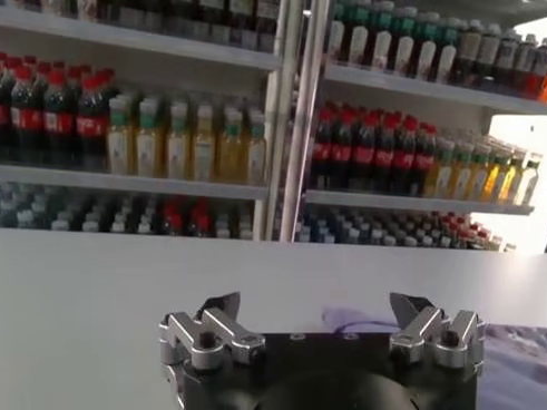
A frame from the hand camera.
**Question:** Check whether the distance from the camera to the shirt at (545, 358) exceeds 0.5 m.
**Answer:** No.

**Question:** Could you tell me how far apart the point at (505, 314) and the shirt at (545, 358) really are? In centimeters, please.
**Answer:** 8.9 cm.

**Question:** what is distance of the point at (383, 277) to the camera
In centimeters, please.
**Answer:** 48.6 cm.

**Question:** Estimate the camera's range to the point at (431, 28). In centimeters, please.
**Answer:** 106.0 cm.

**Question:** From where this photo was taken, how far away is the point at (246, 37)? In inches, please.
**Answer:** 38.6 in.

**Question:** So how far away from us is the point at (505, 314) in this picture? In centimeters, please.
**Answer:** 43.9 cm.

